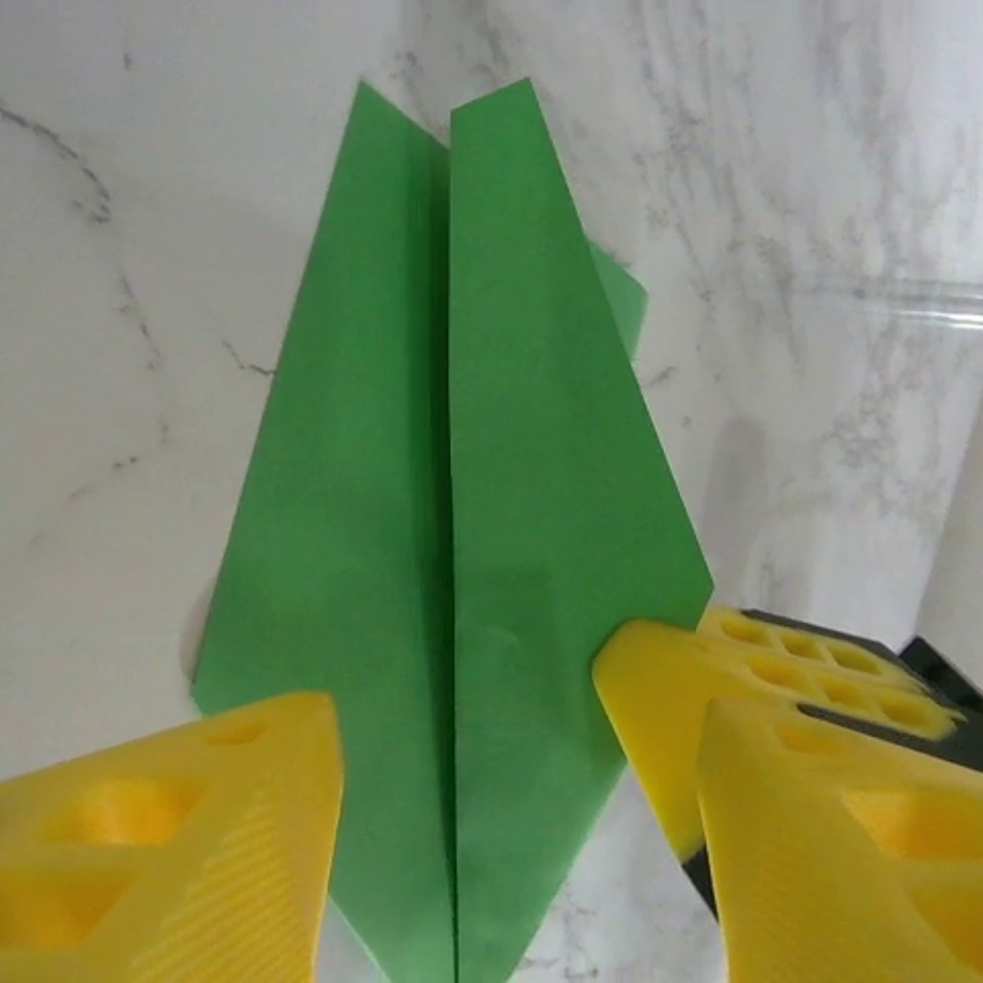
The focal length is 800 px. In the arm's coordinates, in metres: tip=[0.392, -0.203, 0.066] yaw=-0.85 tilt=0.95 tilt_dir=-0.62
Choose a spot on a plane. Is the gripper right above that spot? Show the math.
Plane: pixel (478, 472)
Where the gripper would land: (242, 606)
Offset right in the picture ≈ 0.042 m
Offset up in the picture ≈ 0.015 m
Picture right, in the arm's axes = (cos(yaw), sin(yaw)) = (cos(-0.85), sin(-0.85)) = (0.660, -0.751)
Picture up, in the arm's axes = (-sin(yaw), cos(yaw)) = (0.751, 0.660)
Move = offset right · picture right + offset up · picture up = 0.042 · (0.660, -0.751) + 0.015 · (0.751, 0.660) = (0.039, -0.022) m
Goal = tip + move = (0.392, -0.203) + (0.039, -0.022) = (0.431, -0.225) m
Distance to move = √(0.039² + (-0.022)²) = 0.045 m
Lined up (within 0.02 m)? 0.045 ≥ 0.02, so no
